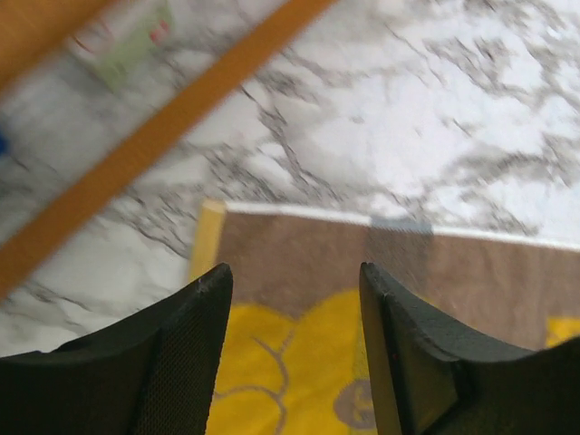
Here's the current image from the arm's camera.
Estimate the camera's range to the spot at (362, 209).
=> roughly 27.2 cm
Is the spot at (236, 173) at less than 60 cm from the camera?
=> yep
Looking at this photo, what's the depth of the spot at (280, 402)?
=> roughly 25.9 cm
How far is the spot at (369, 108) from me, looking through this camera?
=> roughly 27.4 cm
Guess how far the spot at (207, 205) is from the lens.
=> roughly 25.9 cm
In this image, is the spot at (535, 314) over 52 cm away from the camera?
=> nope
